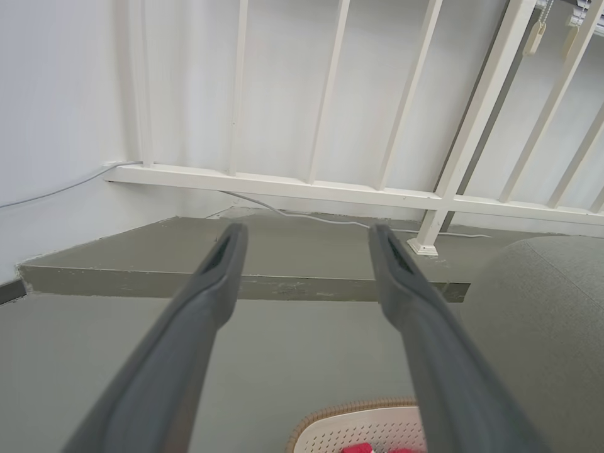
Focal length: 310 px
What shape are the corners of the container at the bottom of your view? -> Rounded
Based on this photo, what's the distance between the surface at (396,78) and the white railing at (336,188)? Answer in a sentence. -> They're about 40.7 cm apart.
quick check: the white railing at (336,188) or the surface at (396,78) closer to cam? Answer in a sentence. -> It's the white railing at (336,188).
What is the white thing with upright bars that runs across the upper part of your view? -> A metal railing
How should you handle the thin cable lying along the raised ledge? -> Avoid snagging or pulling it, as it may be attached to something.
